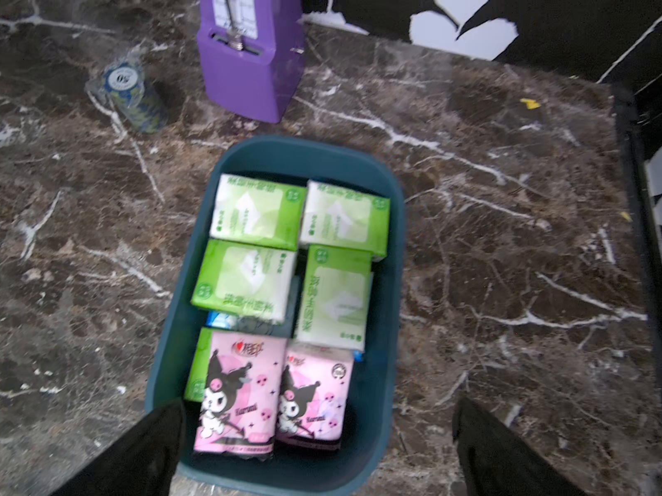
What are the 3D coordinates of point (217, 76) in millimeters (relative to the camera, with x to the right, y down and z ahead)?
(-123, -170, 294)

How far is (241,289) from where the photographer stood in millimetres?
209

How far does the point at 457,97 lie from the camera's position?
37.3cm

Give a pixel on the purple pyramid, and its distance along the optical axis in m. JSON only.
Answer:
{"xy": [249, 77], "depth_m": 0.279}

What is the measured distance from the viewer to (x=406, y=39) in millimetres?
404

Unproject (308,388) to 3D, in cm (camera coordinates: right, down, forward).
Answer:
(-1.7, 9.7, 20.4)

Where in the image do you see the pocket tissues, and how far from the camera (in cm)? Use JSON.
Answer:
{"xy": [257, 210], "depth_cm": 22.4}

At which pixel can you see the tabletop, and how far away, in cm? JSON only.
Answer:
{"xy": [51, 257], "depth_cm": 25.3}

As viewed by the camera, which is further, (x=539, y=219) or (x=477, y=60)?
(x=477, y=60)

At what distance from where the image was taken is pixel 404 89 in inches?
14.42

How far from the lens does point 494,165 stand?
0.347 m

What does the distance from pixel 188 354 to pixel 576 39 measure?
55.3 cm

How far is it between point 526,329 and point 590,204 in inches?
6.82

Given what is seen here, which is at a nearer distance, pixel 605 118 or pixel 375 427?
pixel 375 427

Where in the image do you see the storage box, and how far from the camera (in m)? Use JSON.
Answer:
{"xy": [167, 343], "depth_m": 0.188}

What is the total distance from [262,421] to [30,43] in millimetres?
488

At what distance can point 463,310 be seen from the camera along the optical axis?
0.941ft

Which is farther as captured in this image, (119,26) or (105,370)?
(119,26)

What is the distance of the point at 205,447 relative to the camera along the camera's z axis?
175 millimetres

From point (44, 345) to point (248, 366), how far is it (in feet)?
0.657

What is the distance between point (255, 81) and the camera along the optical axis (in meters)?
0.282
